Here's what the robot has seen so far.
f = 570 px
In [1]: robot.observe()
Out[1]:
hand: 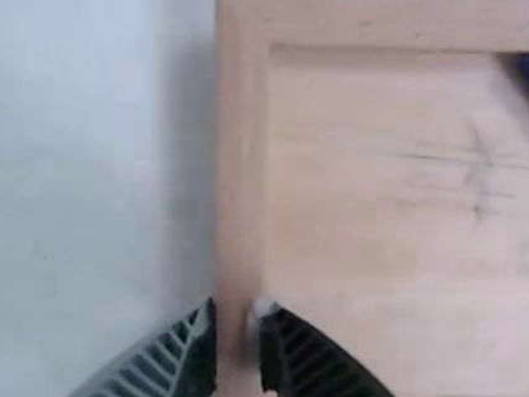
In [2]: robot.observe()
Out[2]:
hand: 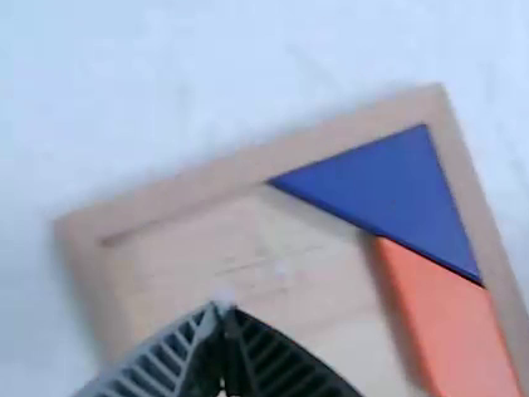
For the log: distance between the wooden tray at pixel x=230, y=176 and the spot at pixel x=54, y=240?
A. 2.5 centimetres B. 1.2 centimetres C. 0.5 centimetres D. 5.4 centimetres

D

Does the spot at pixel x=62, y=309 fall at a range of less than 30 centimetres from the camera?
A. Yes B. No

A

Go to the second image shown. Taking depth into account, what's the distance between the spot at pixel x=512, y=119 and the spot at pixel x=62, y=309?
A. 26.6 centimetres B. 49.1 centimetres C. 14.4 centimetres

C

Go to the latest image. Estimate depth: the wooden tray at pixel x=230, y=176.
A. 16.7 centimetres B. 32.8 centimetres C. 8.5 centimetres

A

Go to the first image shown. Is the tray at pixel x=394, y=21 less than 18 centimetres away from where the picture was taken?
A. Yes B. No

A

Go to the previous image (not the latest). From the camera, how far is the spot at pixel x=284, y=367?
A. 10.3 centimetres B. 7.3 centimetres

A

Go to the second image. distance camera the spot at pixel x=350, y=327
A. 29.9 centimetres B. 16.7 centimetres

B

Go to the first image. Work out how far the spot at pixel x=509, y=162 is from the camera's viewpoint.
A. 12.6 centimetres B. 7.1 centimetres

A

